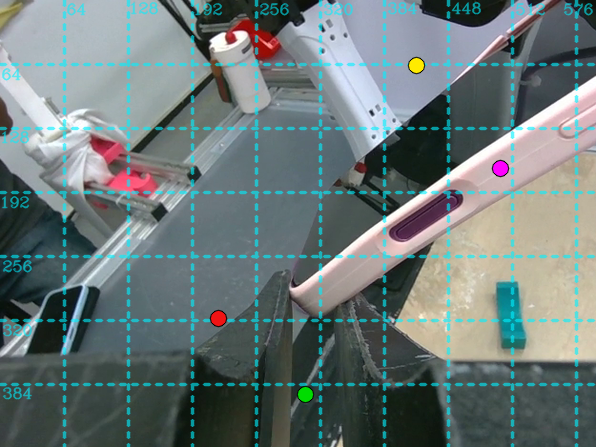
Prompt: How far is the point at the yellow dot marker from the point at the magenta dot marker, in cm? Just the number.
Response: 71.7

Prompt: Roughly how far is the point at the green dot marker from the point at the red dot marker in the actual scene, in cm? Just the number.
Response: 18.5

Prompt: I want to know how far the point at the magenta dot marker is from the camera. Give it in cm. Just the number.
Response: 9.5

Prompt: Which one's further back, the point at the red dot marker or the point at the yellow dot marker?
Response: point at the yellow dot marker

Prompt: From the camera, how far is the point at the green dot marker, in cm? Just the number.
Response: 49.4

